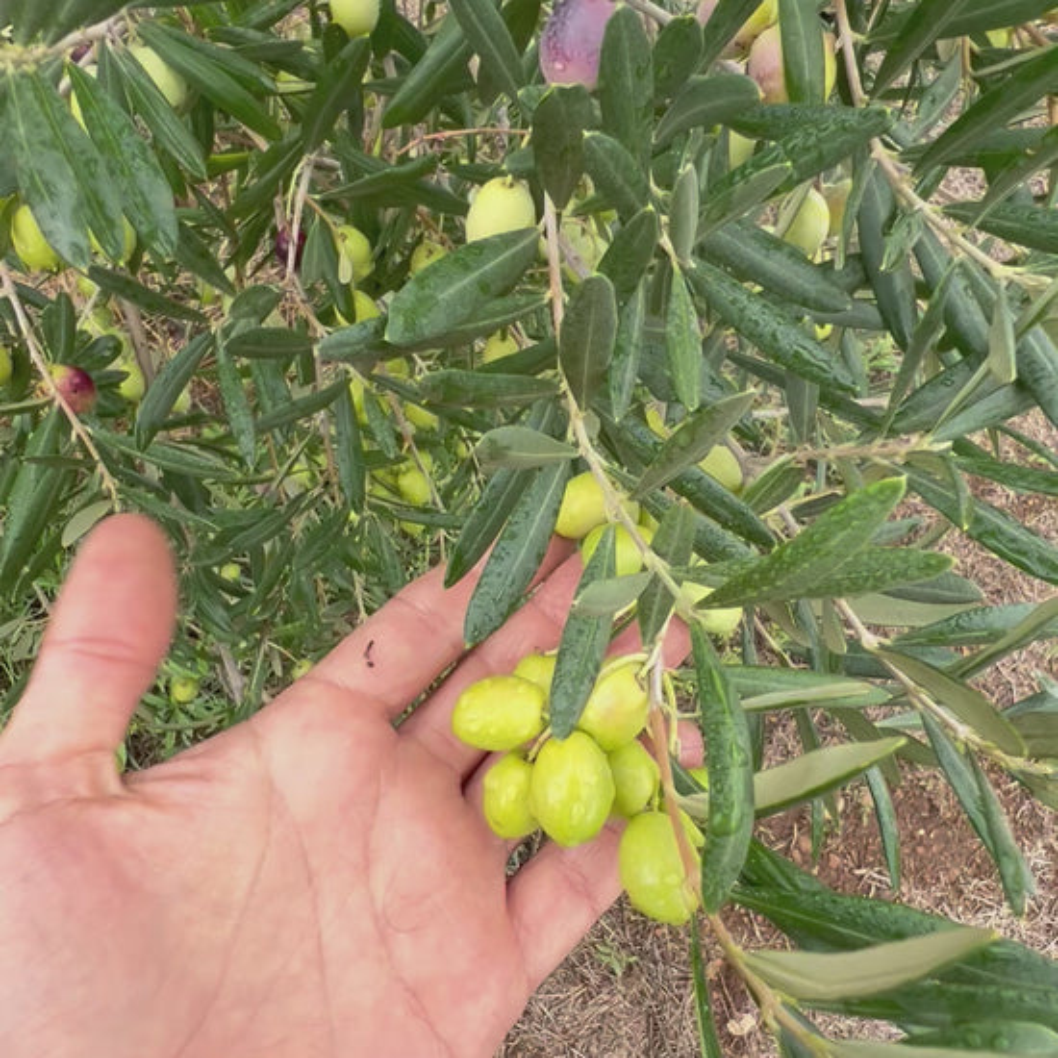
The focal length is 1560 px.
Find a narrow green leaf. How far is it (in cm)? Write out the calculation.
Pixel: (722, 776)
Edge pixels: (695, 622), (726, 903)
Size in pixels = sqrt((726 - 695)^2 + (903 - 622)^2) = 283 px
True size: about 5.2 cm
Distance from the camera = focal length * true size / size in pixels = 1560 * 5.2 / 283 = 28.7 cm
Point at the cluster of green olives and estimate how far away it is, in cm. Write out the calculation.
Pixel: (579, 776)
Edge pixels: (489, 676), (697, 905)
Size in pixels = sqrt((697 - 489)^2 + (905 - 676)^2) = 309 px
True size: about 6.6 cm
Distance from the camera = focal length * true size / size in pixels = 1560 * 6.6 / 309 = 33.3 cm
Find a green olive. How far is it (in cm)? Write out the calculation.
Pixel: (572, 789)
Edge pixels: (568, 845), (574, 731)
Size in pixels = sqrt((574 - 568)^2 + (845 - 731)^2) = 114 px
True size: about 2.4 cm
Distance from the camera = focal length * true size / size in pixels = 1560 * 2.4 / 114 = 32.8 cm
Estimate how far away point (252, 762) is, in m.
0.436
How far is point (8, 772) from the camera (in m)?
0.376
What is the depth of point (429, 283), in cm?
30.8
